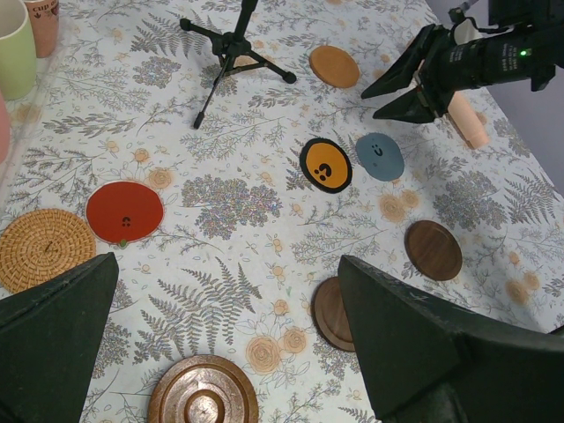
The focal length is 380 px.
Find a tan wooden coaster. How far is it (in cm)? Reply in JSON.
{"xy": [203, 394], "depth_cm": 37.5}
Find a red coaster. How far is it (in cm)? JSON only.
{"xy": [124, 211], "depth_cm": 43.7}
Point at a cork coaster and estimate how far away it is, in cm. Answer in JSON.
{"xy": [47, 241], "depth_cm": 39.8}
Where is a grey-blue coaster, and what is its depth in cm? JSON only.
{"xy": [379, 152], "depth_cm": 59.0}
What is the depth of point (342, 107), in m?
0.610
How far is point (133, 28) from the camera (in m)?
0.560
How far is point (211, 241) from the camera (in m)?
0.452
